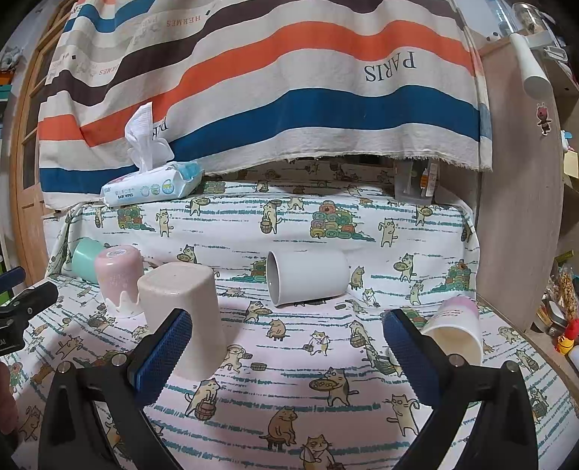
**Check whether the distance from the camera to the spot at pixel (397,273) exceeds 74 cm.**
No.

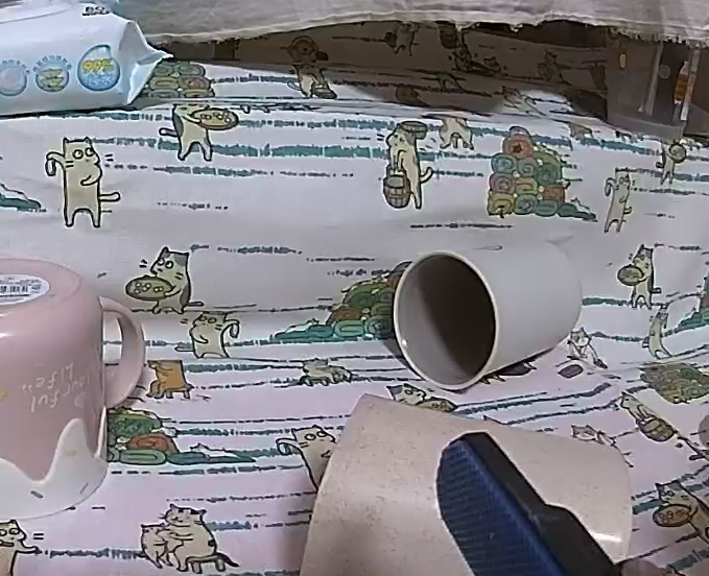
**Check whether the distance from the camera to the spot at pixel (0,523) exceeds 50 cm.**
No.

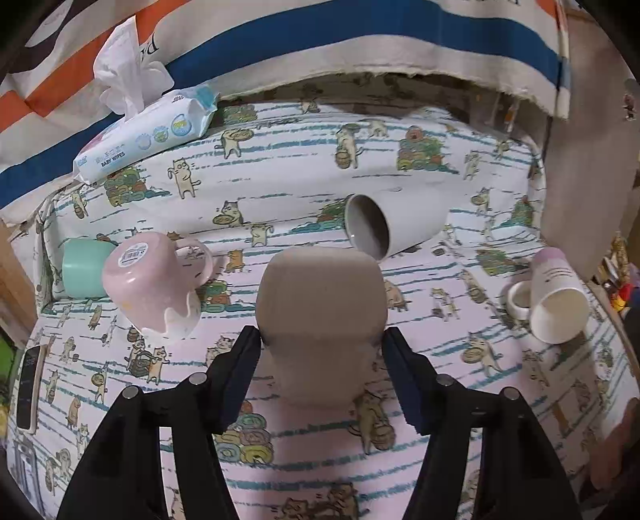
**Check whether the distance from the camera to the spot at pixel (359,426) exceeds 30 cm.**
No.

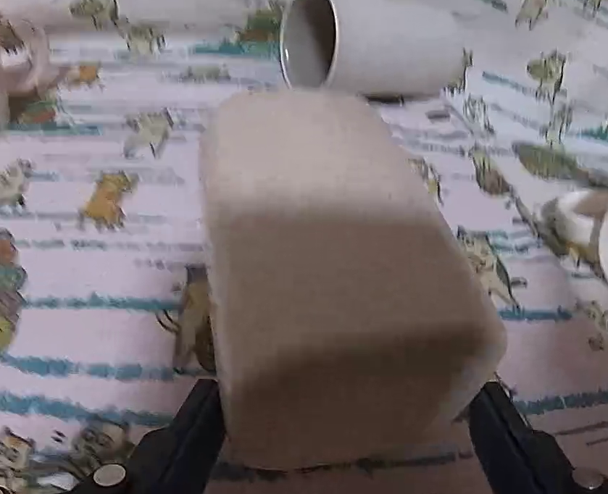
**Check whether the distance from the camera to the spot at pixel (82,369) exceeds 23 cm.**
No.

